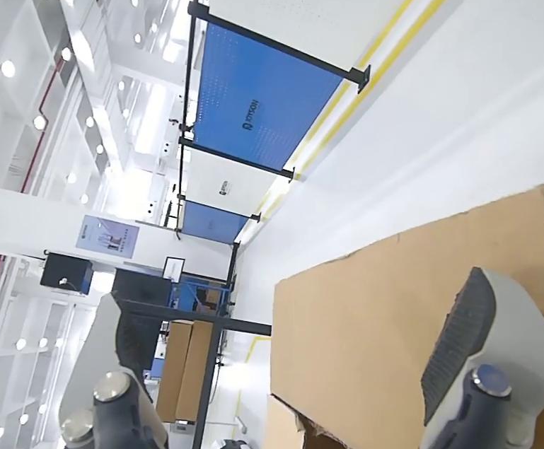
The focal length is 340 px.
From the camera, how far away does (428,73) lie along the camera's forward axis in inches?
63.34

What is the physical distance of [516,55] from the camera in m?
1.106

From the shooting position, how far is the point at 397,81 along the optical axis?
6.149 feet

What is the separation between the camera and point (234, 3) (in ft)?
6.497

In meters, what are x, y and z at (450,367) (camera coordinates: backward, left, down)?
(-0.078, -0.044, 0.036)

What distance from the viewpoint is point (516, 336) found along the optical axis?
0.071m

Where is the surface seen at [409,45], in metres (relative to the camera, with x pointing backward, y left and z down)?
(-1.845, -0.732, -0.952)

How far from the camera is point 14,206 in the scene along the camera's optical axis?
395.5 centimetres

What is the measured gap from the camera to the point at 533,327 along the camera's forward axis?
7.3cm

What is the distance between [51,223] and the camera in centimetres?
398.9

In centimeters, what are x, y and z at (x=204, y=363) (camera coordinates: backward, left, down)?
(-97.4, 19.8, 40.6)

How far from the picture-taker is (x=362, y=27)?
199.8 centimetres
